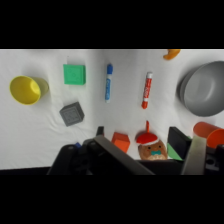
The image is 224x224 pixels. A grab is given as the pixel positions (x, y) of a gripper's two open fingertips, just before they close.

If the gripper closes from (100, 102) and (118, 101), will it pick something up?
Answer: No

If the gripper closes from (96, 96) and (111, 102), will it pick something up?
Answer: No

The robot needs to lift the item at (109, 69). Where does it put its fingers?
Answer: [[102, 83], [114, 84]]

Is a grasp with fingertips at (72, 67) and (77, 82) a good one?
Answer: No

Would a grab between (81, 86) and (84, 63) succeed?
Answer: Yes

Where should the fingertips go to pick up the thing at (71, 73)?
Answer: [[63, 74], [88, 75]]

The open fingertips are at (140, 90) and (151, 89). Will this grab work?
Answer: Yes

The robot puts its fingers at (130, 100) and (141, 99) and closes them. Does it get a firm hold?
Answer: No

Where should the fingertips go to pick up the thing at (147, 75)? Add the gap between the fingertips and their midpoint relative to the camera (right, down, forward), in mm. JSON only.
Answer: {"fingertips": [[140, 90], [151, 91]], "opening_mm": 38, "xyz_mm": [118, -80, 428]}

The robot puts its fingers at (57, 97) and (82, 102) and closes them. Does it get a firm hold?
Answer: No

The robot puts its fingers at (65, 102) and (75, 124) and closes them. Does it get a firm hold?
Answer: Yes

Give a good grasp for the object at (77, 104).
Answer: [[68, 101], [80, 122]]

